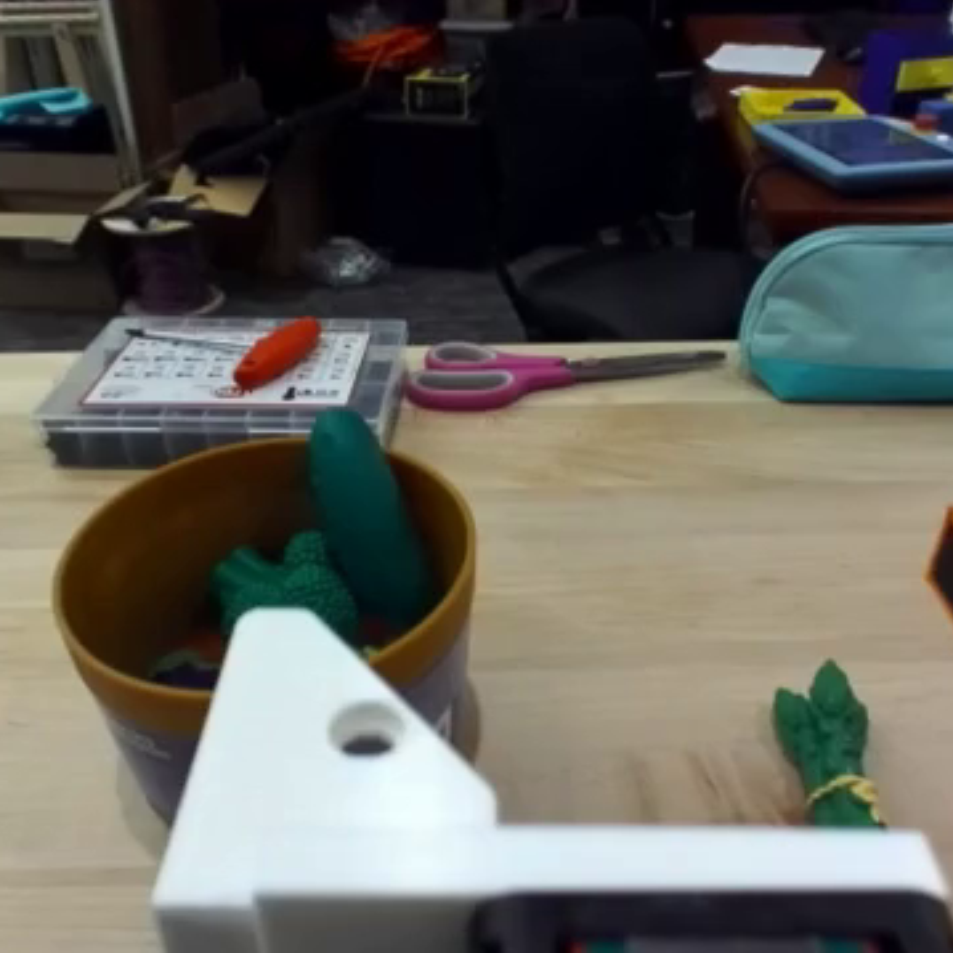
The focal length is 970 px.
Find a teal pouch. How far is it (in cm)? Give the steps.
Position in the image: (901, 314)
Opposite edges: (950, 226), (950, 402)
Apparent span = 402 - 226 = 176 px
Physical span: about 10.4 cm
Depth = focal length * physical span / apparent span = 970 * 10.4 / 176 = 57.3 cm
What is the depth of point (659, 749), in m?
0.374
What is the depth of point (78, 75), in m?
3.052
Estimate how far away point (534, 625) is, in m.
0.434
